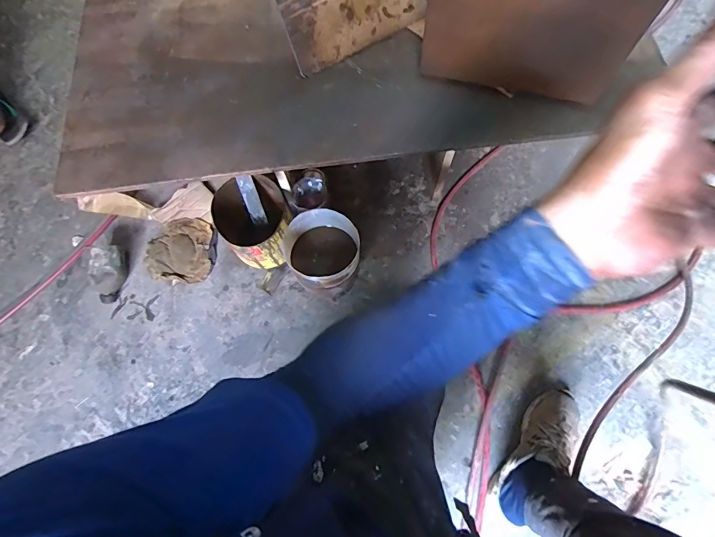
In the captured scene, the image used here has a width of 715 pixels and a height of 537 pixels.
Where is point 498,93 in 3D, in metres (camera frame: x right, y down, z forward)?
(0.207, -0.257, 0.585)

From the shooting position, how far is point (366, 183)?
1021mm

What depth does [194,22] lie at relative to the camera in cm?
65.9

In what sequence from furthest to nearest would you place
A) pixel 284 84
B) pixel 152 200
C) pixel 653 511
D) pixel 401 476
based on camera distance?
1. pixel 152 200
2. pixel 653 511
3. pixel 284 84
4. pixel 401 476

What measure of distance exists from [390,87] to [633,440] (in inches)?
32.91

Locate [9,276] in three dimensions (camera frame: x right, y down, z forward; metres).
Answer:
(-0.870, 0.020, 0.998)

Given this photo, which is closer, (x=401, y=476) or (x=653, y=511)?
(x=401, y=476)

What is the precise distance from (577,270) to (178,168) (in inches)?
20.77

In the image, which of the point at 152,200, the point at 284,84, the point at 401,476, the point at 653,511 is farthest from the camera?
the point at 152,200

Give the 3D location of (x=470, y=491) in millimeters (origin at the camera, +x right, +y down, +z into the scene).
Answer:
(223, 439, 786)

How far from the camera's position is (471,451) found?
2.653ft

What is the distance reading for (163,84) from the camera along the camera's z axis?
619mm

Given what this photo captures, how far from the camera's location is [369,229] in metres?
0.970

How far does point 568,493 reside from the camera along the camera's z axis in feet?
1.970

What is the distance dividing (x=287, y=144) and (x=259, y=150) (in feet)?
0.134

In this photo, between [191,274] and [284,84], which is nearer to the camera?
[284,84]

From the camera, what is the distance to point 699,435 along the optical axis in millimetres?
804

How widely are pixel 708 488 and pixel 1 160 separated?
1.870 m

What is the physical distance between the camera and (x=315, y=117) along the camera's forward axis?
58.7 centimetres

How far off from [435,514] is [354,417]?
28.0 cm

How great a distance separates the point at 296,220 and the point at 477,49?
46.5 centimetres

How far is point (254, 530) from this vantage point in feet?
0.823

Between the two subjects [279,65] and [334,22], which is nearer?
[334,22]
